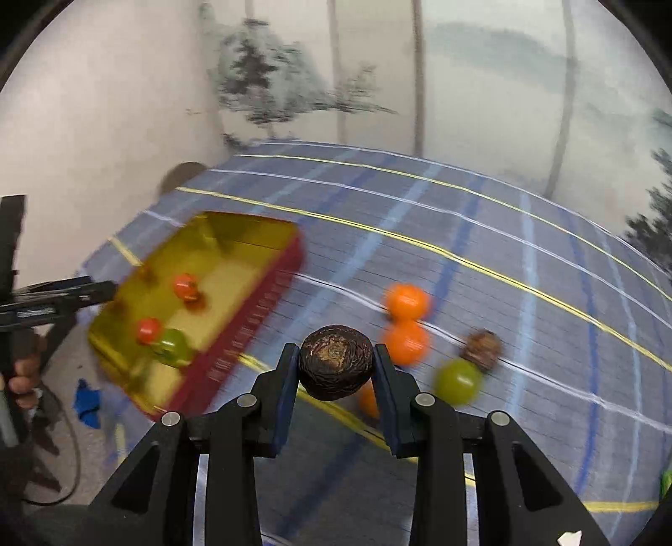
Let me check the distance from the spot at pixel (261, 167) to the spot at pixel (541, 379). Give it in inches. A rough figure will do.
25
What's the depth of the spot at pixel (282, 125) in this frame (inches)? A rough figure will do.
49
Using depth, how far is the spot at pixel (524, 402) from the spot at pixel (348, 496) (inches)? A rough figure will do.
6
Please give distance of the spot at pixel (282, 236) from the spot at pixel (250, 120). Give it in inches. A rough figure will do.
59
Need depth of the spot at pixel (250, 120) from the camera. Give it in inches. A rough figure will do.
52
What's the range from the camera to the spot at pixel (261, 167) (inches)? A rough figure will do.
22
